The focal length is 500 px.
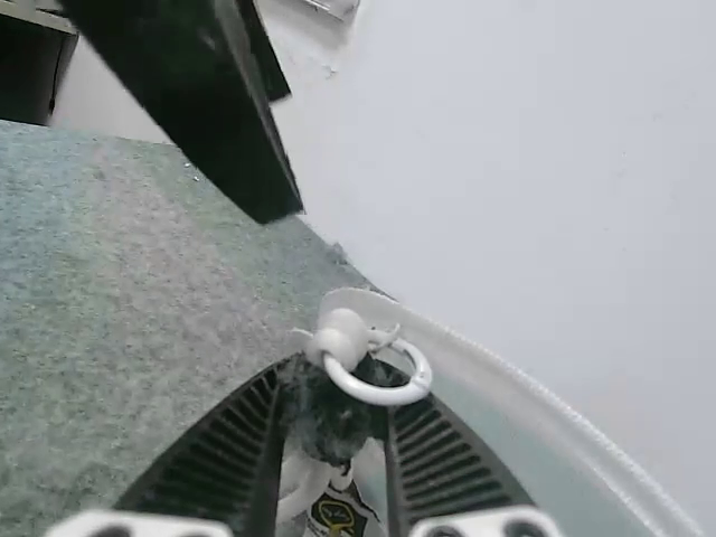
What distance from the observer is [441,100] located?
1.728 feet

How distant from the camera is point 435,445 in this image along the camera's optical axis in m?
0.098

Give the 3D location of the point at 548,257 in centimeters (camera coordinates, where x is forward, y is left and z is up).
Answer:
(48.3, -17.4, 1.1)

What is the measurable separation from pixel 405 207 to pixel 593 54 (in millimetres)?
236

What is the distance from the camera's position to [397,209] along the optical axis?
1.914ft

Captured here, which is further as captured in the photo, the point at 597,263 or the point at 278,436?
the point at 597,263

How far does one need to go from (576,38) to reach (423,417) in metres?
0.440

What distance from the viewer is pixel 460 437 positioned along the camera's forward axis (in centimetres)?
10.1

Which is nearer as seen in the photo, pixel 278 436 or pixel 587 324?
pixel 278 436

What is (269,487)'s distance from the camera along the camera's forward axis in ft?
0.308

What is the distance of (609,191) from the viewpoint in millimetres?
440

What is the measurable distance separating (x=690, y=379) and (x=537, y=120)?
263mm

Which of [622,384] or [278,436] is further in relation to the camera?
[622,384]

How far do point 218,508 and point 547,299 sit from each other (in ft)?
1.497

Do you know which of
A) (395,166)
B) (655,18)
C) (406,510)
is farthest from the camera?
(395,166)

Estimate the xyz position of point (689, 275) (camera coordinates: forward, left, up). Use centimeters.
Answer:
(41.2, -26.3, -0.5)

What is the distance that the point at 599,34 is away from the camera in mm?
428

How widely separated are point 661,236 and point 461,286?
20.1 centimetres

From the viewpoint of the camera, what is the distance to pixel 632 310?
448mm

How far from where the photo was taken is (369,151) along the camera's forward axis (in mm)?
595

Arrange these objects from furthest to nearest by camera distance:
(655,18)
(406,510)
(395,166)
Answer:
(395,166), (655,18), (406,510)

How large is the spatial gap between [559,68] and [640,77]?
0.068 meters

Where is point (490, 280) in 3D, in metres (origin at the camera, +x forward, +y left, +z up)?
(0.529, -0.129, -0.012)
